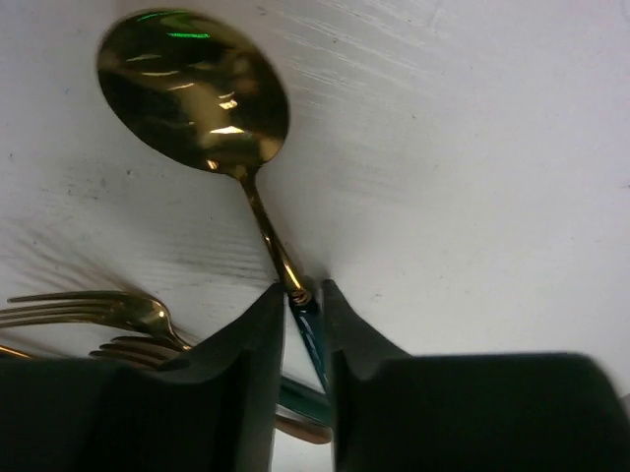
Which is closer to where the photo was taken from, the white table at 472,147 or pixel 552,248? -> The white table at 472,147 is in front.
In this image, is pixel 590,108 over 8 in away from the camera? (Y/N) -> N
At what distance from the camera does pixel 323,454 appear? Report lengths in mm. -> Pixel 323,454 sits about 275 mm away.
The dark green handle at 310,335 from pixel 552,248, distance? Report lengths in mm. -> About 104 mm, straight-line.
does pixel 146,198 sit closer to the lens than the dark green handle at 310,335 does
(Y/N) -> Y
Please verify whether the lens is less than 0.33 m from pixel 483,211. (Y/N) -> Y
